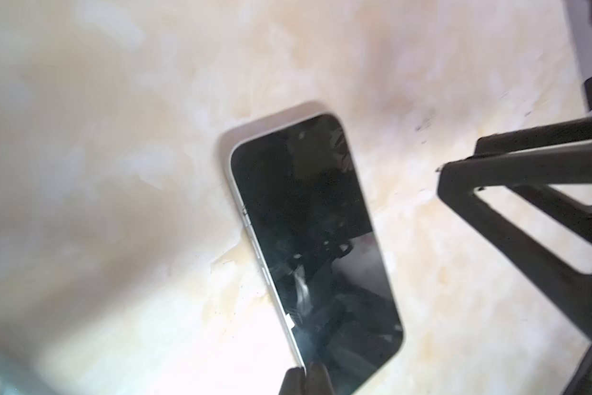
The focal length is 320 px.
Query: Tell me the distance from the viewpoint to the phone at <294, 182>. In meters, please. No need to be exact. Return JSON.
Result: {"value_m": 0.17}
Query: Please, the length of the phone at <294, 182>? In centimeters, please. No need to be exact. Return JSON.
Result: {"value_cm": 15}
